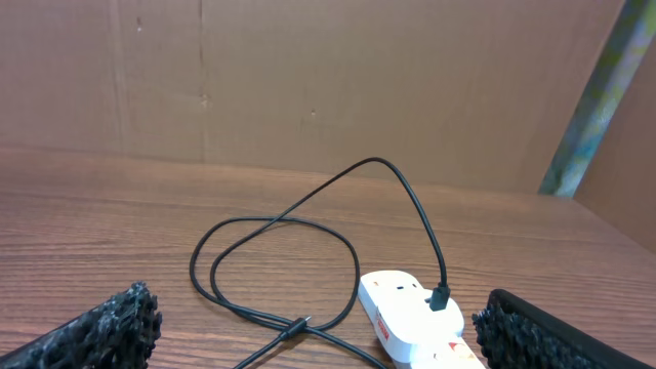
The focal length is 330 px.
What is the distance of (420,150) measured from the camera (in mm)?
622

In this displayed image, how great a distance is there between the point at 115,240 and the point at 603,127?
0.813 meters

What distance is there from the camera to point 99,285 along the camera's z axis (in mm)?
326

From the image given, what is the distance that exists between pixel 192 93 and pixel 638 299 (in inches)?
27.37

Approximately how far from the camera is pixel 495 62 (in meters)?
0.562

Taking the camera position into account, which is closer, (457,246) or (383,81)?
(457,246)

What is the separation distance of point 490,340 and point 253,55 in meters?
0.550

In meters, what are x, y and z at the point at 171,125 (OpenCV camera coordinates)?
(-0.274, -0.102, 0.593)

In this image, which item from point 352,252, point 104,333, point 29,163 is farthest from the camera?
point 29,163

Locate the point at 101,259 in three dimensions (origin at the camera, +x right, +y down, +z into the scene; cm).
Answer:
(-24.2, 8.4, 35.8)

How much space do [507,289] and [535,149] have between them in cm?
35.6

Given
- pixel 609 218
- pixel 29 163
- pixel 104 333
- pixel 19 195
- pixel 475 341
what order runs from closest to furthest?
1. pixel 104 333
2. pixel 475 341
3. pixel 19 195
4. pixel 29 163
5. pixel 609 218

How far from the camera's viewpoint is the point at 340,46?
54.8 cm

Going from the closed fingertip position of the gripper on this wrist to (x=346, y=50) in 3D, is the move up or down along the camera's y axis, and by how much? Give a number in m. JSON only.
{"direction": "up", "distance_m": 0.254}

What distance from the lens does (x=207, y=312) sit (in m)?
0.312

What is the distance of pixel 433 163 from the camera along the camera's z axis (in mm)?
633

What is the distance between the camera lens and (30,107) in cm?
57.5

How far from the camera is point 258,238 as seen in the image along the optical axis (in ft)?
1.397

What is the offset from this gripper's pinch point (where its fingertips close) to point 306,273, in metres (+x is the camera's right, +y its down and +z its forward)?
(-0.020, 0.068, 0.282)

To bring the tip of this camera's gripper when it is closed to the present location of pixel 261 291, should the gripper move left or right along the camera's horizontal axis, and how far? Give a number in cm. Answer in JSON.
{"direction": "left", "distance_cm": 6.5}

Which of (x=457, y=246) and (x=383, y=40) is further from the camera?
(x=383, y=40)

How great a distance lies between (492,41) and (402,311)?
1.605ft

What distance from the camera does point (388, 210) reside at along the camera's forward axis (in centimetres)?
52.8

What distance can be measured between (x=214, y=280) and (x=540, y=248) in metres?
0.446

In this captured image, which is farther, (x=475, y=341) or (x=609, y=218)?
(x=609, y=218)

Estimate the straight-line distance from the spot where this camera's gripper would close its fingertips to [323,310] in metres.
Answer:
0.252

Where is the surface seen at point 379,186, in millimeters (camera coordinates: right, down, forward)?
(99, 6, 608)
